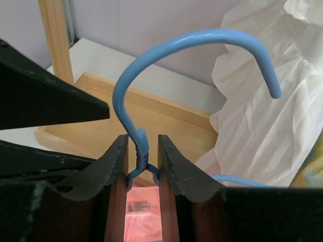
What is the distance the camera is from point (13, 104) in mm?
154

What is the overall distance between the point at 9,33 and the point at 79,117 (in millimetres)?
631

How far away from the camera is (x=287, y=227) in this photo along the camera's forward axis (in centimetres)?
3.9

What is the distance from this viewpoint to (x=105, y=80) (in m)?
0.73

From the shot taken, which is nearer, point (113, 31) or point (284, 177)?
point (284, 177)

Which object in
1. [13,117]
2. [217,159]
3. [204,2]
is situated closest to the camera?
[13,117]

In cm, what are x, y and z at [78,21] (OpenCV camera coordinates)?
(-27.8, -33.9, 87.3)

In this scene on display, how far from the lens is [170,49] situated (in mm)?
102

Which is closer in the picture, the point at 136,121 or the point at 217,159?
the point at 217,159

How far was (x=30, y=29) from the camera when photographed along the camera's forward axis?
0.72 meters

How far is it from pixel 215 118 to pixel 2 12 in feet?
1.83

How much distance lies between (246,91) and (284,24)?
0.11m

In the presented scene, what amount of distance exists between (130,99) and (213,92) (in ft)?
0.84

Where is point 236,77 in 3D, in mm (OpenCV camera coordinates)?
(132, -79, 480)

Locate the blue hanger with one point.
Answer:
(195, 41)

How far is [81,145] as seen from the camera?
633 mm

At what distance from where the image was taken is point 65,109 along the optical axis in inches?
6.61

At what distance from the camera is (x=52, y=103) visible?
0.527 ft
